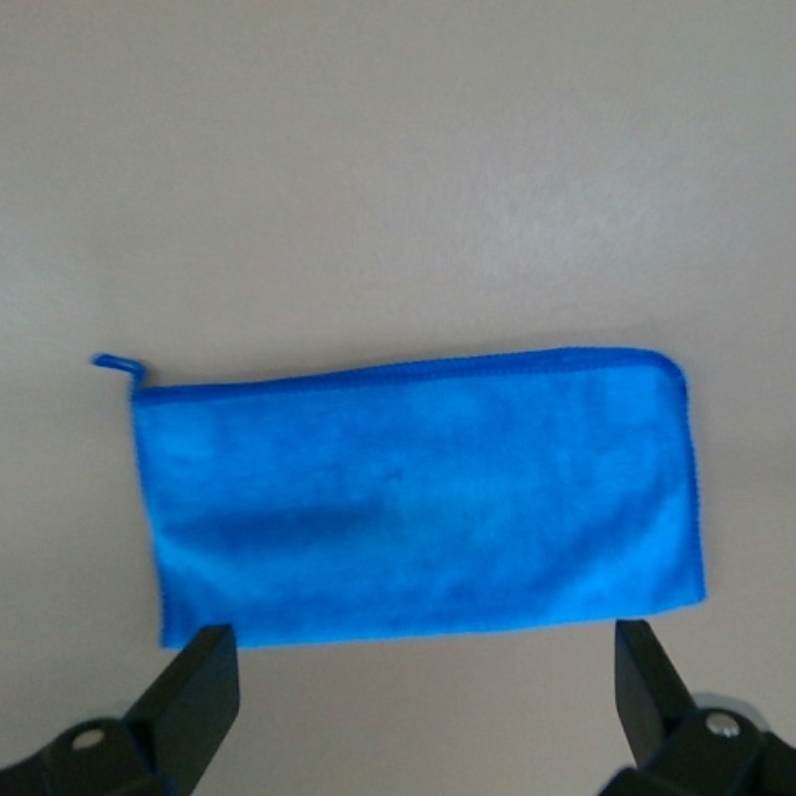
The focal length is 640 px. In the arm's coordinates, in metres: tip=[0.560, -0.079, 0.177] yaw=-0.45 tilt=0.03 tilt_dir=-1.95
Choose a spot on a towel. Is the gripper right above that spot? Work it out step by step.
Towel: at (423, 499)
Where the gripper would land: (443, 465)
Offset right in the picture ≈ -0.011 m
Offset up in the picture ≈ -0.019 m
Picture right, in the arm's axes = (cos(yaw), sin(yaw)) = (cos(-0.45), sin(-0.45)) = (0.900, -0.435)
Picture up, in the arm's axes = (-sin(yaw), cos(yaw)) = (0.435, 0.900)
Move = offset right * picture right + offset up * picture up = -0.011 * (0.900, -0.435) + (-0.019) * (0.435, 0.900) = (-0.018, -0.012) m
Goal = tip + move = (0.560, -0.079) + (-0.018, -0.012) = (0.542, -0.091) m
Length of the move = sqrt((-0.018)^2 + (-0.012)^2) = 0.022 m
Lined up (within 0.02 m)? 0.022 >= 0.02, so no
